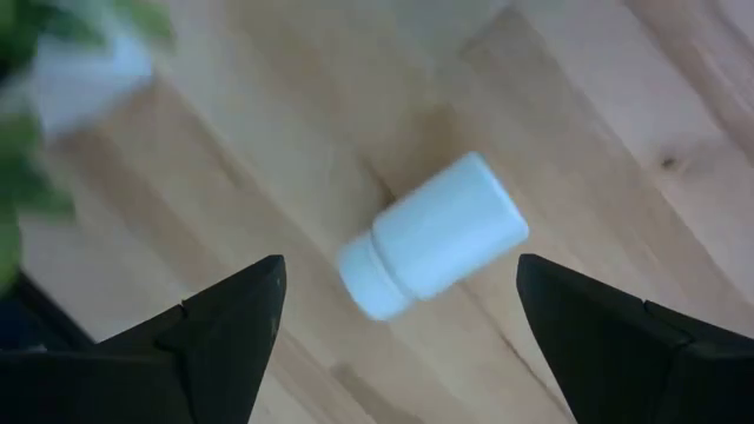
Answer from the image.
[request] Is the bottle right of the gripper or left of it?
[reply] right
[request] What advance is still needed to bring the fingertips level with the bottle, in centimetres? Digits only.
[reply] 3.1
